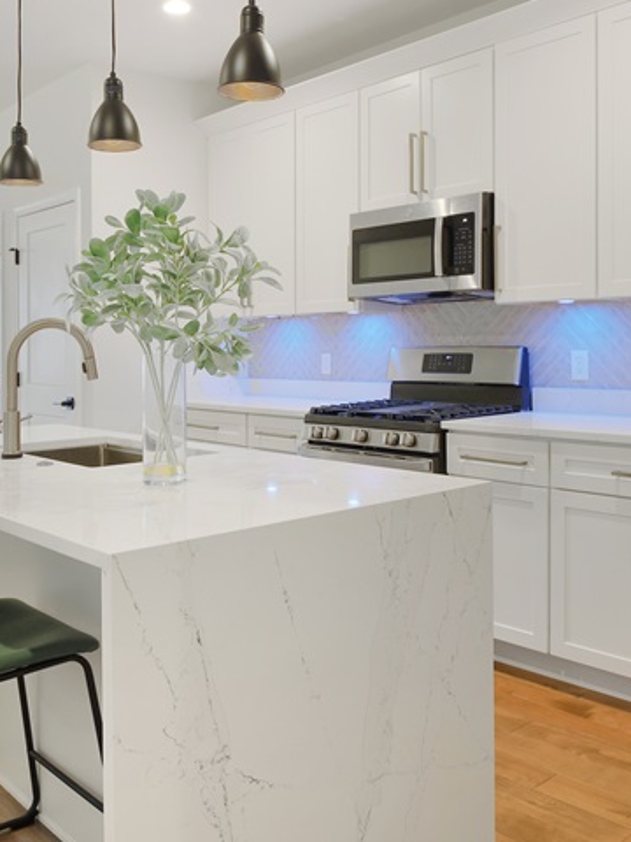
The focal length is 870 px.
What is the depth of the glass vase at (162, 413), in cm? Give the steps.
Opposite edges: (165, 345), (164, 484)
Actual size ≈ 31.6 cm
Size in pixels = √((165 - 164)² + (484 - 345)²) = 139 px
Distance = focal length · actual size / size in pixels = 870 · 31.6 / 139 = 197.8 cm
